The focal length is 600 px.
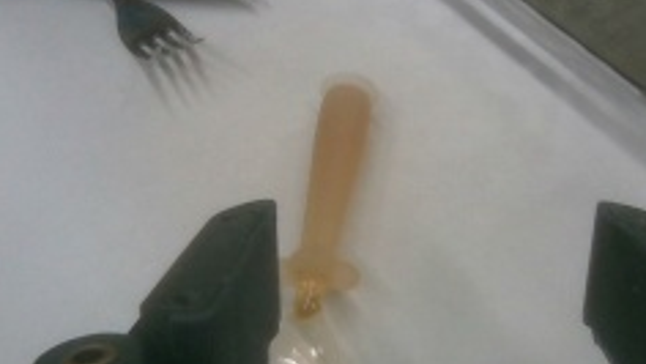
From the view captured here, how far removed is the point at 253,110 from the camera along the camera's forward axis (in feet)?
0.763

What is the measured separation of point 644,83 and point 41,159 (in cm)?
22.4

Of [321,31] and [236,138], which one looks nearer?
[236,138]

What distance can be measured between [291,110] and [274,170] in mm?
28

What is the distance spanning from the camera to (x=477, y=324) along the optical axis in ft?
0.567

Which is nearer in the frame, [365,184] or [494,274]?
[494,274]

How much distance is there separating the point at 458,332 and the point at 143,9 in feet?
0.637

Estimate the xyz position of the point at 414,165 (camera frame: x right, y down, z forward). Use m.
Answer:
(0.033, -0.006, 0.208)

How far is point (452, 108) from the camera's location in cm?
22.0

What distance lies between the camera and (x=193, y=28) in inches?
10.39

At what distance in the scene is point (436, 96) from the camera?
0.225 metres

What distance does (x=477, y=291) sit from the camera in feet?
0.586

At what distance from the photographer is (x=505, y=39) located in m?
0.237

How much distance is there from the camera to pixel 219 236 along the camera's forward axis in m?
0.091

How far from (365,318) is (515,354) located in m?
0.045

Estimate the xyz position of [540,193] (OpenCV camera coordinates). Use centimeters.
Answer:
(7.4, 0.4, 19.5)

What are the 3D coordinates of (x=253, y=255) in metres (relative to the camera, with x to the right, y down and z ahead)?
(-0.010, 0.011, 0.088)

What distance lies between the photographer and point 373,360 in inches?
6.74

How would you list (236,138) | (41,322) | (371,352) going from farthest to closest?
(236,138) > (41,322) > (371,352)

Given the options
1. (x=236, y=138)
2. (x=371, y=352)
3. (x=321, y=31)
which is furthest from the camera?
(x=321, y=31)

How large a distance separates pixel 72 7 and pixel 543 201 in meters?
0.223

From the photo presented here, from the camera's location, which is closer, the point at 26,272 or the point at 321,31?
the point at 26,272

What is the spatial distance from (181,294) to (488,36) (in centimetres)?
19.9
